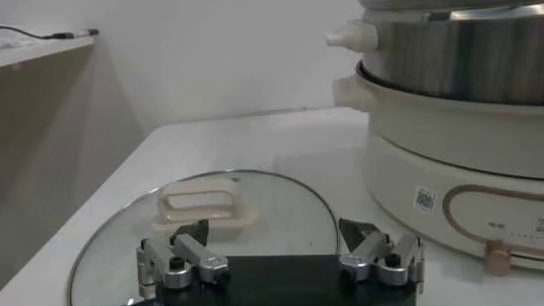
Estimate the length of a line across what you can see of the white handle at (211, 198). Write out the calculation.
True size ≈ 8.6 cm
Opposite edges: (158, 202), (241, 197)
Apparent size = sqrt((241 - 158)^2 + (202 - 197)^2) = 83 px
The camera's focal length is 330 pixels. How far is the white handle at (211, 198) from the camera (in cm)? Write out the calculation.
Distance from the camera = focal length * true size / apparent size = 330 * 8.6 / 83 = 34.2 cm
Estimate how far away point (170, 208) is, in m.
0.347
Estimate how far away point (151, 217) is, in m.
0.407
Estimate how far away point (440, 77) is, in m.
0.239
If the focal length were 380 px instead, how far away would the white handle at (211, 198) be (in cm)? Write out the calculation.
Distance from the camera = focal length * true size / apparent size = 380 * 8.6 / 83 = 39.4 cm
